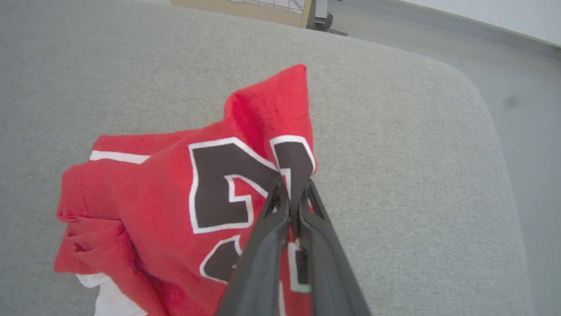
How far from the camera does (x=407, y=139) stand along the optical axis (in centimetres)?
26.2

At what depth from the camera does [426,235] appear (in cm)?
22.3

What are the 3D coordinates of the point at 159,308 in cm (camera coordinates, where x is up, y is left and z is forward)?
(-9.7, 7.8, 14.9)

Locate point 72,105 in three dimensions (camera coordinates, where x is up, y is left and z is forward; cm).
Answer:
(5.2, 20.5, 23.1)

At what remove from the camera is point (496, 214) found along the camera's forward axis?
24.8 cm

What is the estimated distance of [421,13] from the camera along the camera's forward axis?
85.3 cm

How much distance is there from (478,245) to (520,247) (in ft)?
0.194

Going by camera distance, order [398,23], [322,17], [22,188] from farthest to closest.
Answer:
[398,23], [322,17], [22,188]

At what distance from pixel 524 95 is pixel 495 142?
2.536ft

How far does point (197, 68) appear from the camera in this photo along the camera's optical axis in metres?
0.267

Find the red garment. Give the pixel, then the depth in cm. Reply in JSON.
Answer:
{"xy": [171, 194], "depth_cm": 12.5}

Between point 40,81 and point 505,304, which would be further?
point 40,81

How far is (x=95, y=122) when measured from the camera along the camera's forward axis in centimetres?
22.6

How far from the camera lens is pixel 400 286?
0.201 metres

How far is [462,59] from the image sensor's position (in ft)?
2.712

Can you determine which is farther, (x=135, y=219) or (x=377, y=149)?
(x=377, y=149)

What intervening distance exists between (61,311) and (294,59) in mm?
325

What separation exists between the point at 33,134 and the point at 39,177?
4.6cm
